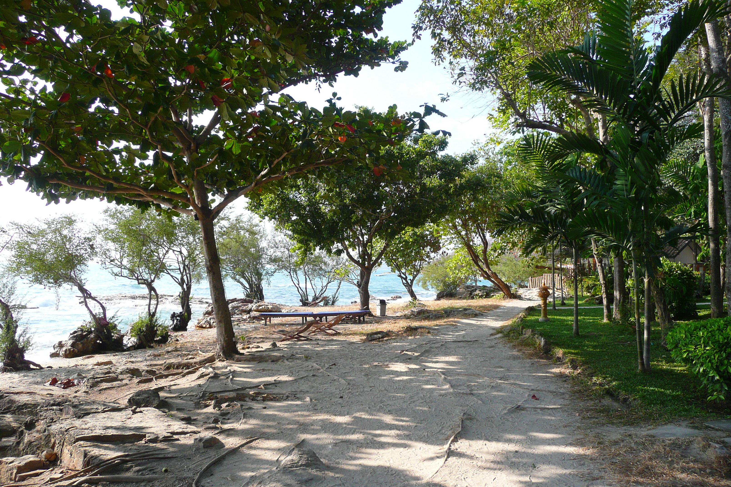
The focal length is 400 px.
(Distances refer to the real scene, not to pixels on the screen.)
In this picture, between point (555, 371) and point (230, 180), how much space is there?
648 centimetres

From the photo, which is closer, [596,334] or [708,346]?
[708,346]

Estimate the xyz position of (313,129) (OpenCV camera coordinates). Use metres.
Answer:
(-0.80, -1.75, 6.12)

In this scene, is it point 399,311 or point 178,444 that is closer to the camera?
point 178,444

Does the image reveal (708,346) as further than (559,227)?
No

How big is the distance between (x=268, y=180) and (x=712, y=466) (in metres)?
6.56

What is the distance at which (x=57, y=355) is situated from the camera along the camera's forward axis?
35.6 feet

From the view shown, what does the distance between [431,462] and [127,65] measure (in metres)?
4.93

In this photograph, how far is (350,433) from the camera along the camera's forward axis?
4.08 meters

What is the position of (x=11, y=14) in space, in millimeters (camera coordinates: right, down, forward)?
(-2922, -1889, 3273)

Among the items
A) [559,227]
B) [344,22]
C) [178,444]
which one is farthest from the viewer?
[559,227]

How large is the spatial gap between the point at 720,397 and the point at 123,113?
7.40 metres

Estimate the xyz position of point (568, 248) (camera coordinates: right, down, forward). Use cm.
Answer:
(668, 17, 1309)

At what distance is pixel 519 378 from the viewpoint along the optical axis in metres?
5.85

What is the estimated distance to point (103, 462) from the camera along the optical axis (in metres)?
3.04

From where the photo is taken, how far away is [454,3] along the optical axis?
32.0 ft

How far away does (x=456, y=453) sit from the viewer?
352 centimetres

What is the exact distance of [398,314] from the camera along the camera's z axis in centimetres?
1634

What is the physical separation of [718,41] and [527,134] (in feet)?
10.1

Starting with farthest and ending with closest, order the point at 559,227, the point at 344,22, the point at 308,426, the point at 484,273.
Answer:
the point at 484,273, the point at 559,227, the point at 344,22, the point at 308,426

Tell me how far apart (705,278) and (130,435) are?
18871 mm

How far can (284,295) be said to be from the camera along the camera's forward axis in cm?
5681

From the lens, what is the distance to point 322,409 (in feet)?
15.9
